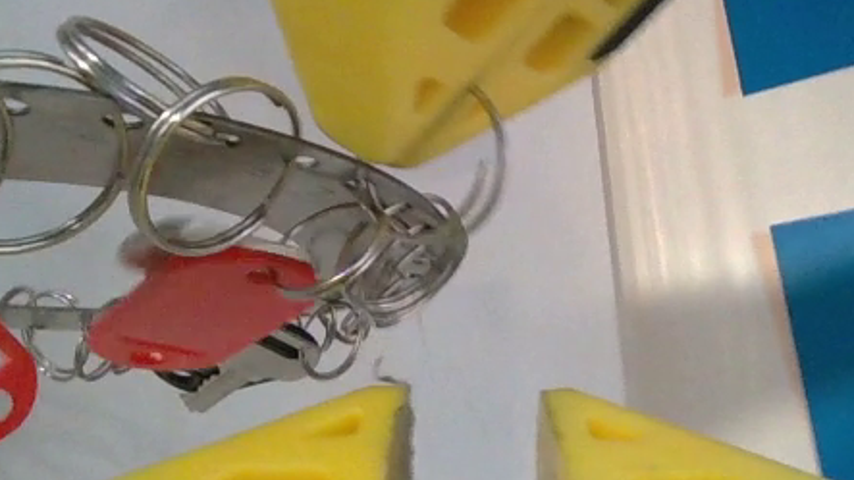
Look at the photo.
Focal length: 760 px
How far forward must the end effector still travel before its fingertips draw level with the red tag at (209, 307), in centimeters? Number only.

2.8

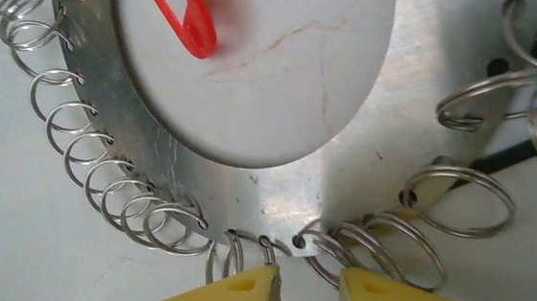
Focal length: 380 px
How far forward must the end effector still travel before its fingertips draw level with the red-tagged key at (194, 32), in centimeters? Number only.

3.4

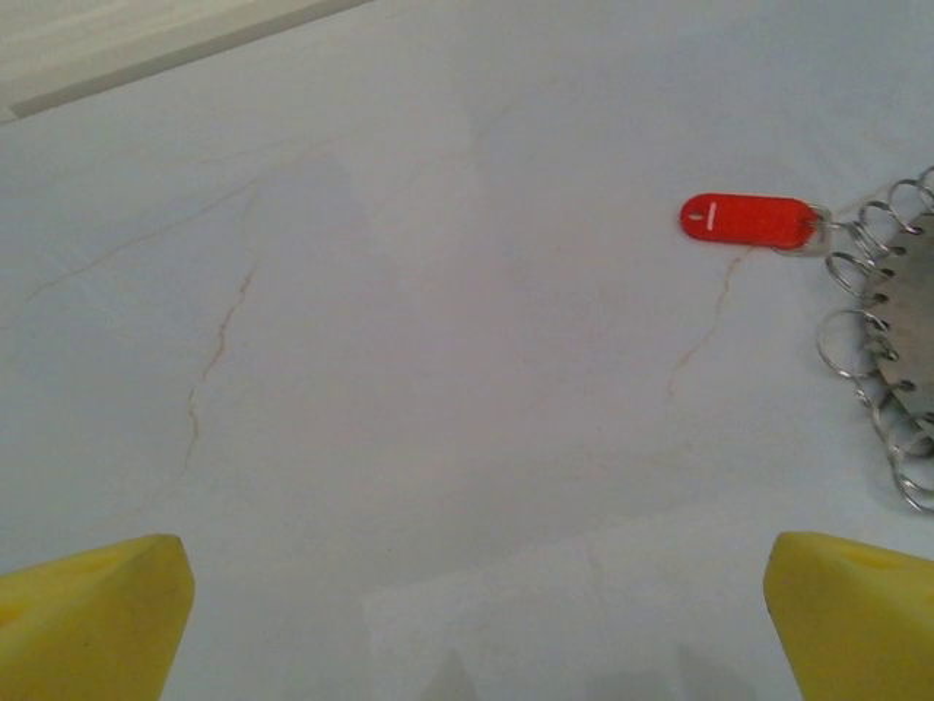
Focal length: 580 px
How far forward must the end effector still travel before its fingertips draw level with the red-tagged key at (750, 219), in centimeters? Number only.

14.8

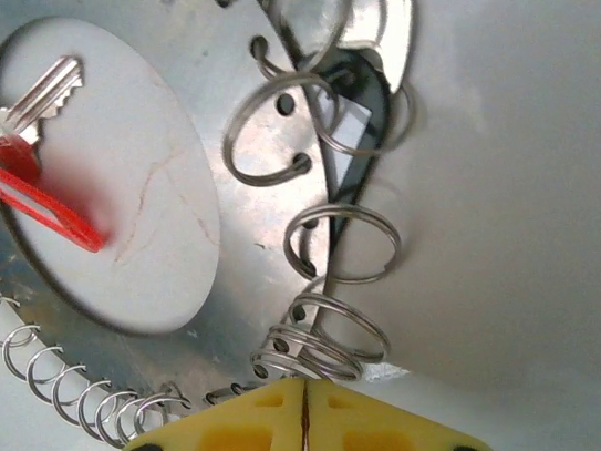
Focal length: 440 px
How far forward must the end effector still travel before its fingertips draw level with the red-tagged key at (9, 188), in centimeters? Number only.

4.8

